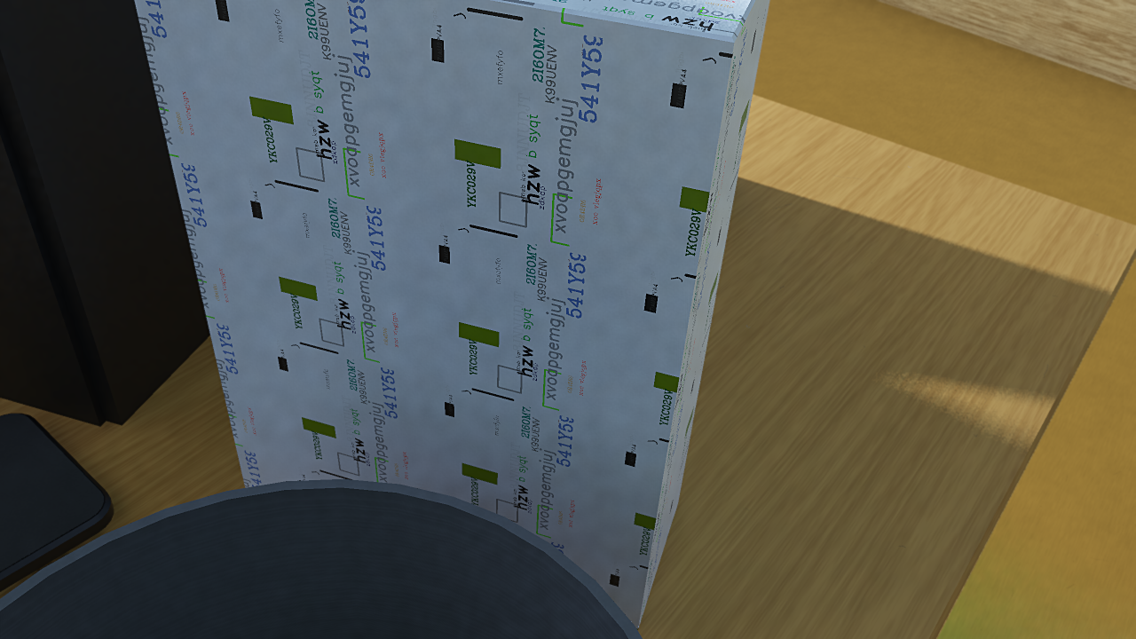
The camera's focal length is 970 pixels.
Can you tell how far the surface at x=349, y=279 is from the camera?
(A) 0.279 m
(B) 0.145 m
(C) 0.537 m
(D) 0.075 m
A
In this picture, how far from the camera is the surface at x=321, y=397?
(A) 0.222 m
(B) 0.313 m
B
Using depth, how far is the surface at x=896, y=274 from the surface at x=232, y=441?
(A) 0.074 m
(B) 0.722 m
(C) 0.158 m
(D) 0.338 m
D
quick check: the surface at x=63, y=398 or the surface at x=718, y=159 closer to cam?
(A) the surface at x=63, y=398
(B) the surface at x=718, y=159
B
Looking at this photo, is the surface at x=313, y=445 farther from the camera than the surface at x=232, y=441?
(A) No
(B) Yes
A
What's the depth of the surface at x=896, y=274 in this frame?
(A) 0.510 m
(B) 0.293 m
A
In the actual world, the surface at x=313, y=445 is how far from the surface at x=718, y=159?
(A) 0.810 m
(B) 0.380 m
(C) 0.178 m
C
